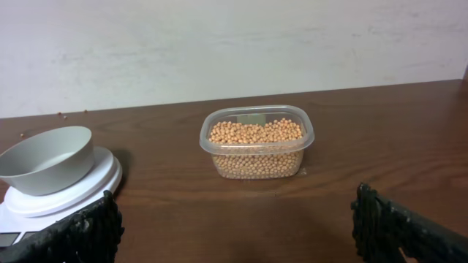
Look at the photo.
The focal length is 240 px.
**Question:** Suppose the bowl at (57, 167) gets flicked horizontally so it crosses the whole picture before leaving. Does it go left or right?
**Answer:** Right

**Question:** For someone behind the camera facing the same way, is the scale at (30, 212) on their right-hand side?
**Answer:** No

